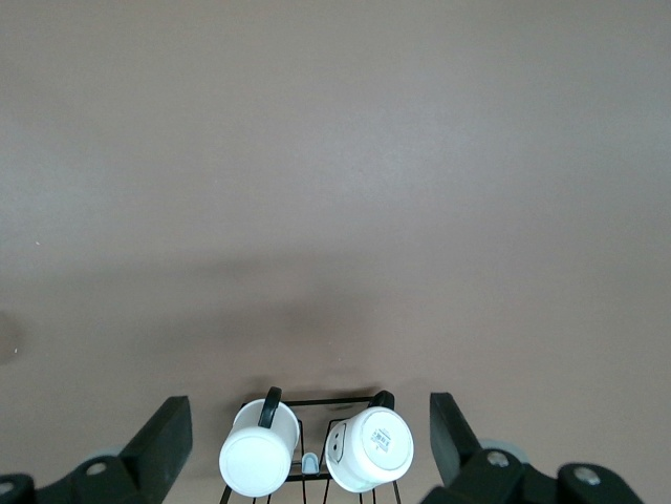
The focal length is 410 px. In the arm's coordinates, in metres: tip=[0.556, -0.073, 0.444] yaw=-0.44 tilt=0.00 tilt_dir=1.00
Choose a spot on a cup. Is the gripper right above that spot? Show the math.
Cup: at (257, 450)
Spot straight below the gripper: (327, 260)
Offset right in the image ≈ -0.085 m
Offset up in the image ≈ -0.210 m
Image right, in the arm's axes = (cos(yaw), sin(yaw)) = (cos(-0.44), sin(-0.44)) = (0.905, -0.426)
Image up, in the arm's axes = (-sin(yaw), cos(yaw)) = (0.426, 0.905)
Move = offset right * image right + offset up * image up = -0.085 * (0.905, -0.426) + (-0.210) * (0.426, 0.905) = (-0.166, -0.154) m
Target = tip + move = (0.556, -0.073) + (-0.166, -0.154) = (0.390, -0.227) m
Distance to move = sqrt((-0.166)^2 + (-0.154)^2) = 0.226 m
Lined up (within 0.02 m)? 0.226 >= 0.02, so no
